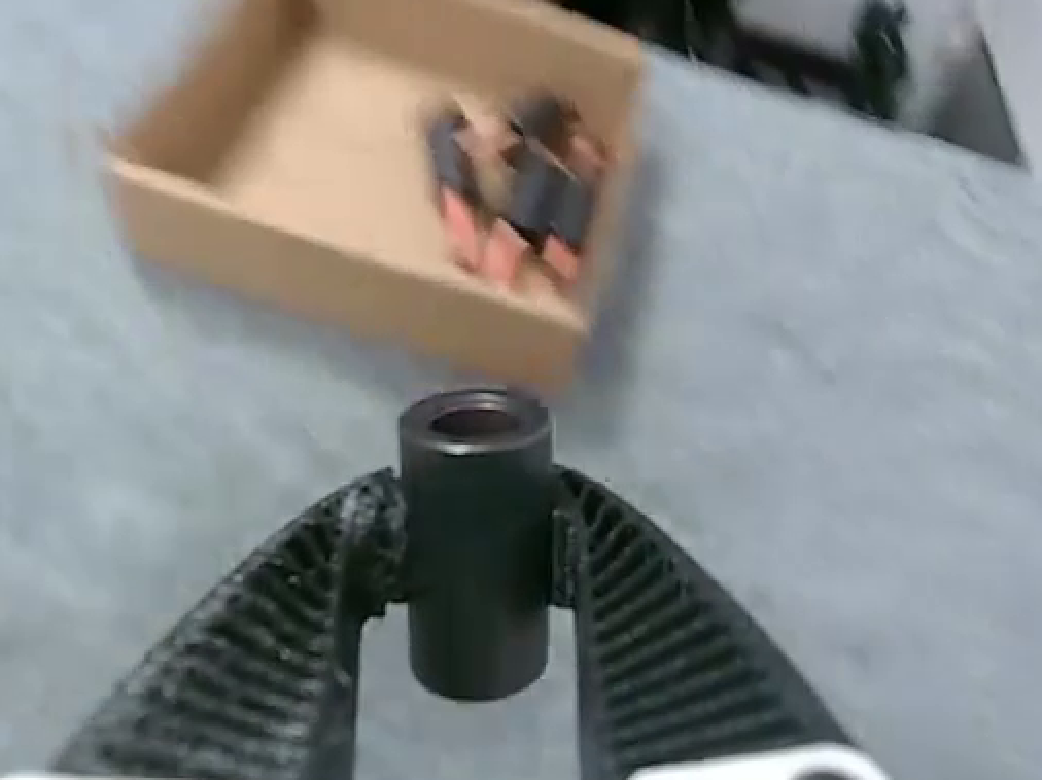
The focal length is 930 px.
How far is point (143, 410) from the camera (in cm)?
28.3
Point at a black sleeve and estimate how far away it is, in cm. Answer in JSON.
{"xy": [478, 544], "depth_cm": 10.7}
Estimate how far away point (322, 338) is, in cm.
30.9
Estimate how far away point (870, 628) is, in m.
0.28
